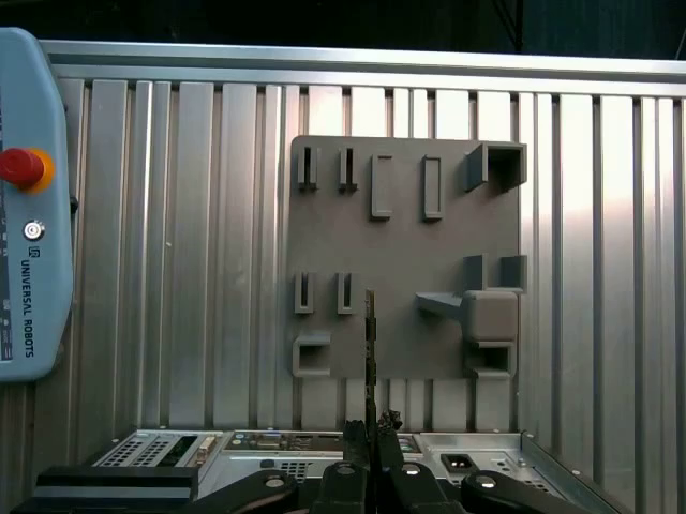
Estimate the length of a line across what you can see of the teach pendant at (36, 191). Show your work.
Actual size ≈ 28.3 cm
Edge pixels: (36, 39), (36, 378)
Apparent size = 378 − 39 = 339 px
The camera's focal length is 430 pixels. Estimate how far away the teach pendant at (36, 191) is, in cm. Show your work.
Distance = focal length × actual size ÷ apparent size = 430 × 28.3 ÷ 339 = 35.9 cm
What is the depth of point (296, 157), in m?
0.38
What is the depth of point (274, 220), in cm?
38.4
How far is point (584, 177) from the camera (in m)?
0.40
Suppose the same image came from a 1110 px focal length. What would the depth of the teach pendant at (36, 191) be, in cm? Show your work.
Distance = focal length × actual size ÷ apparent size = 1110 × 28.3 ÷ 339 = 92.7 cm
